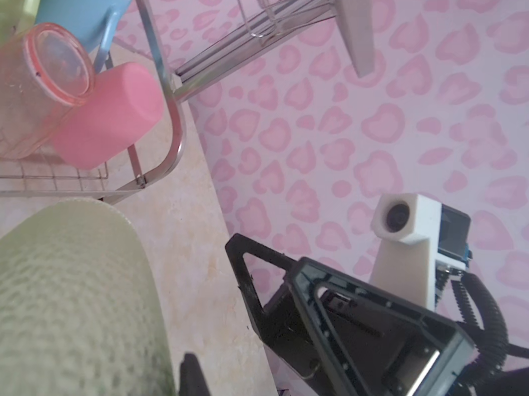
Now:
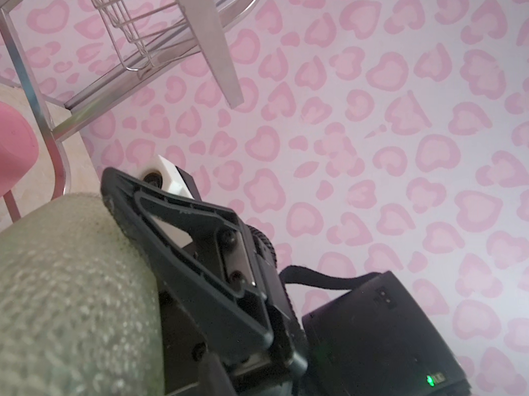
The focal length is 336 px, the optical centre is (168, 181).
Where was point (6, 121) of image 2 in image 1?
[141, 80]
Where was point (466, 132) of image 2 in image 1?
out of view
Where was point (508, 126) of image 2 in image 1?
out of view
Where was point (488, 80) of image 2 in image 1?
out of view
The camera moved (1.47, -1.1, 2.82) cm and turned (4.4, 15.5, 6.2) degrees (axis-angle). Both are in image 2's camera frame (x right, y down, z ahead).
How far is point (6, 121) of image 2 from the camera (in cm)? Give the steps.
Same point in image 1: (141, 80)
Lens distortion: small, but non-square pixels can throw off triangulation
Depth by eye: about 27.6 cm
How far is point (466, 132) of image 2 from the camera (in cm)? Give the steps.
Same point in image 1: out of view, so can't triangulate
Depth by eye: about 61.8 cm
